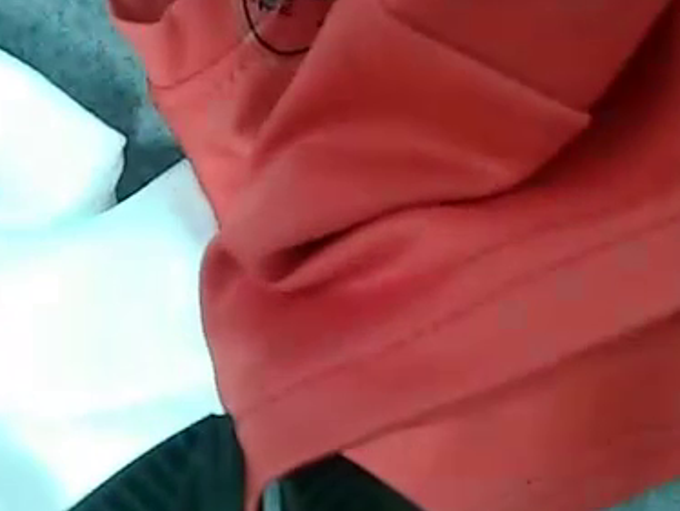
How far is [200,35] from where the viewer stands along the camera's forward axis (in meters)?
0.163

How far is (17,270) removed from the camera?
16.7 centimetres

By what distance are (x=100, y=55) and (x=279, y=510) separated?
0.360ft

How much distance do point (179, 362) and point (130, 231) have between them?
33 millimetres

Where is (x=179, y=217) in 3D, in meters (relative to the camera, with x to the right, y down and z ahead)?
(-0.035, -0.008, 0.179)

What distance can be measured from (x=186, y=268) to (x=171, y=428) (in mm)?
38

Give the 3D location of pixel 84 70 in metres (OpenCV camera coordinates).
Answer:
(-0.056, -0.040, 0.179)

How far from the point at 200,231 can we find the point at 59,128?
0.037m

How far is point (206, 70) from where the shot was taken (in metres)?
0.165

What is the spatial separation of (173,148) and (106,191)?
0.020 m

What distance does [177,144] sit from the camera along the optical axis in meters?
0.186

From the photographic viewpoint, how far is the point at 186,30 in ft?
0.533

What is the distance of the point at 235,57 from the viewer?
0.164 metres

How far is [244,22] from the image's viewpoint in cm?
16.2

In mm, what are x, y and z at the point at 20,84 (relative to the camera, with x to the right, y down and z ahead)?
(-65, -35, 167)

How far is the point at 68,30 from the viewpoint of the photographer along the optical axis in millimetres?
176

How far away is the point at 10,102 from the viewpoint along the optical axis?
0.550 feet
